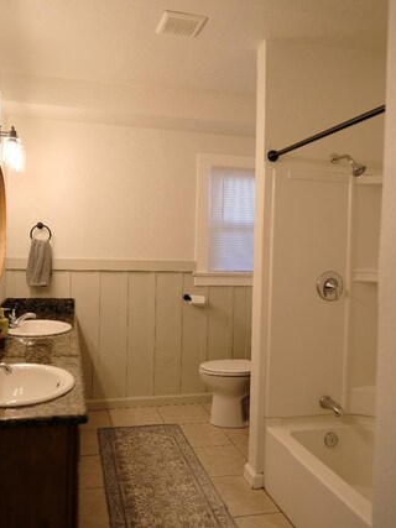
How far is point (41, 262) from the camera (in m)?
3.092
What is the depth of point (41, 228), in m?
3.172
